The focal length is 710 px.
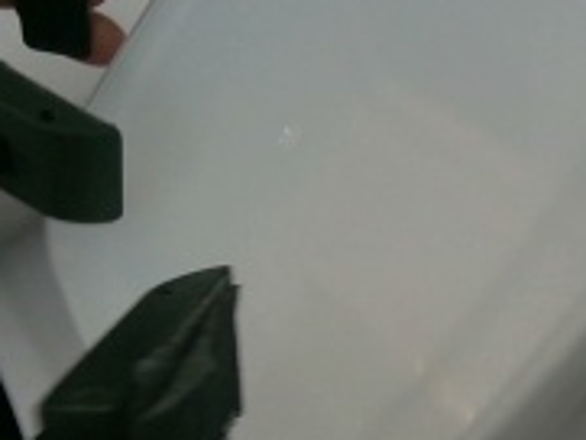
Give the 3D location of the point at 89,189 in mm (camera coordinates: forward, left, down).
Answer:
(133, 35, -5)

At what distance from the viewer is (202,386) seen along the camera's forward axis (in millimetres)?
86

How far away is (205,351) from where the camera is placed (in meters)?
0.090

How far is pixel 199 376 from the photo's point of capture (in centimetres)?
8.6

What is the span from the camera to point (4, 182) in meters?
0.138

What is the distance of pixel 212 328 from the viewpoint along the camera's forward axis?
92 mm

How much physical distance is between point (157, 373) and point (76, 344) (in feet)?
0.564

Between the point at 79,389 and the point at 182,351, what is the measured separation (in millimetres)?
13

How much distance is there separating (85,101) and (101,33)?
0.264 ft

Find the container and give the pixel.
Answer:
(432, 211)

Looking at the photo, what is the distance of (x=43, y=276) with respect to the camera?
0.266 metres

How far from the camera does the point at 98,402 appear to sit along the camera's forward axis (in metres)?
0.072

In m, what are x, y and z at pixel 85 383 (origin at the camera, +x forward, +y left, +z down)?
(0.077, 0.021, 0.017)

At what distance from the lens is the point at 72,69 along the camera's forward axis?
0.324 meters
